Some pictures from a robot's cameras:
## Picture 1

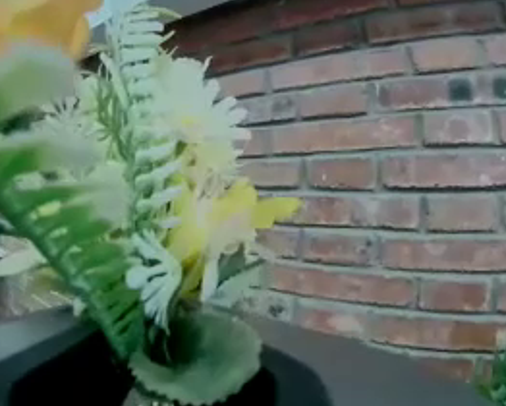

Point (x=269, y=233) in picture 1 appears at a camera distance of 541 mm.
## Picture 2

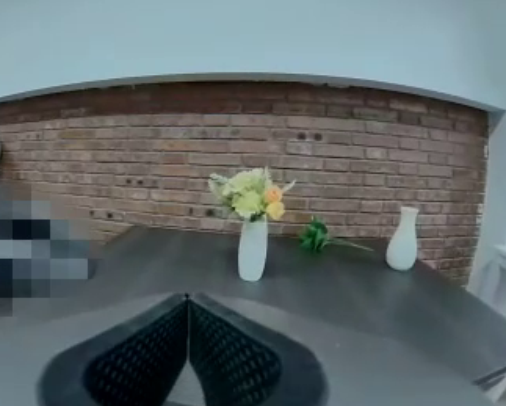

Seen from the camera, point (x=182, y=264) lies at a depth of 734 mm.
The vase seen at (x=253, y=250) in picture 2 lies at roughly 664 mm from the camera.
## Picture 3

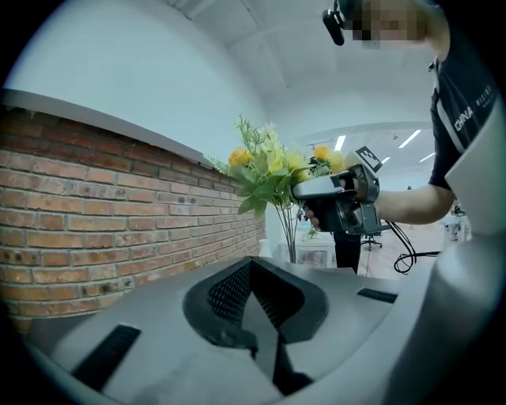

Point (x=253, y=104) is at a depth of 1275 mm.
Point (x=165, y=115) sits 367 mm from the camera.
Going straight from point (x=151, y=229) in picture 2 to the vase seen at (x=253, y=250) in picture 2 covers 594 mm.
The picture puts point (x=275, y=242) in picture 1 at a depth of 537 mm.
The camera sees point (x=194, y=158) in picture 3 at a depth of 604 mm.
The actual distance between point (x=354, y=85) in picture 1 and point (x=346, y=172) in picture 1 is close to 144 mm.
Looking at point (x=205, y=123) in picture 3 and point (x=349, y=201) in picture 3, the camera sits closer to point (x=349, y=201) in picture 3.
